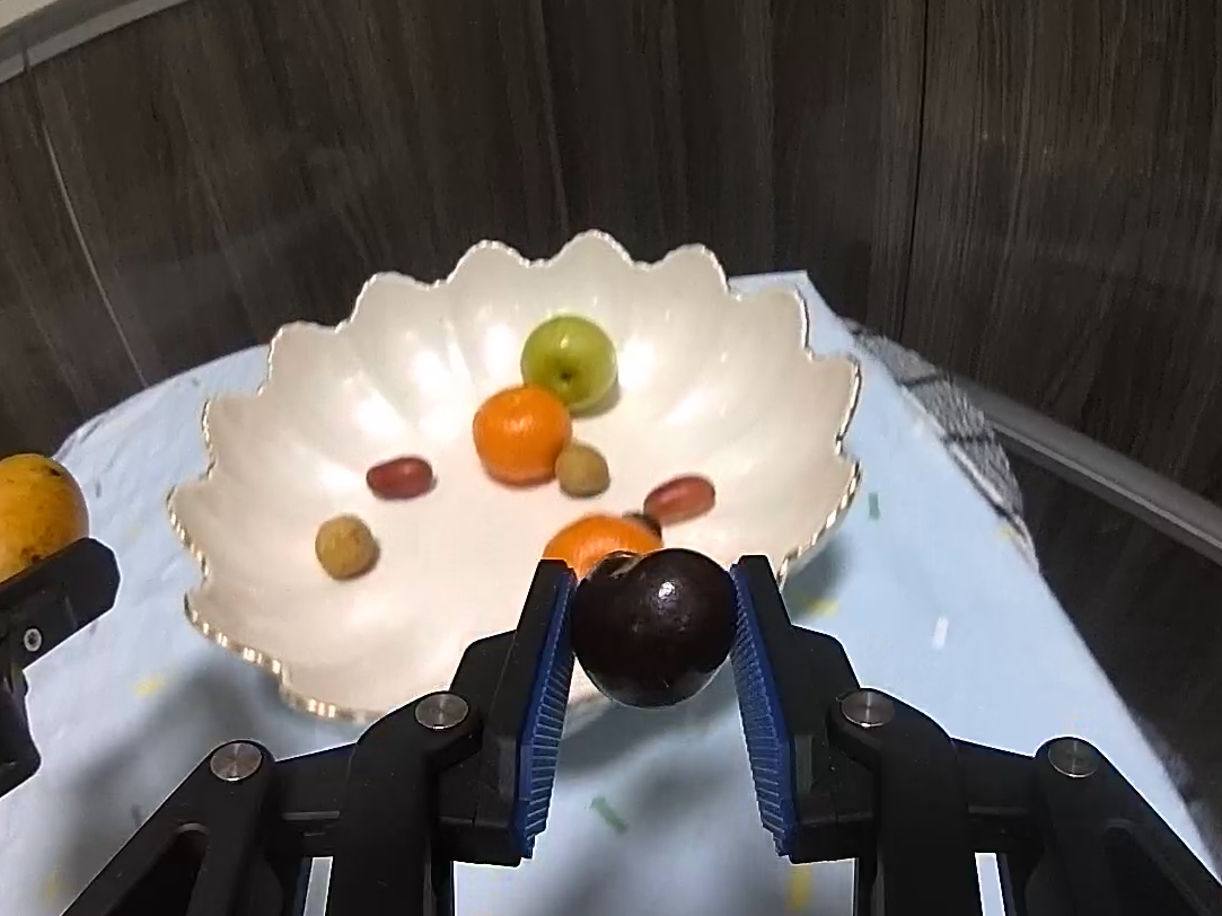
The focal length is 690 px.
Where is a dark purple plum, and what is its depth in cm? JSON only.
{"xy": [652, 624], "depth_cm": 10.2}
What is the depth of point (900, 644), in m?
0.232
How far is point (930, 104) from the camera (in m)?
0.352
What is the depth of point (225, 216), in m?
0.460
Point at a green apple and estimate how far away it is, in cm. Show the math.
Pixel: (568, 362)
Edges: (530, 333), (617, 390)
Size in pixels = √((617 - 530)² + (390 - 333)²) = 104 px
Real size ≈ 5.1 cm
Depth = focal length · real size / size in pixels = 690 · 5.1 / 104 = 33.8 cm
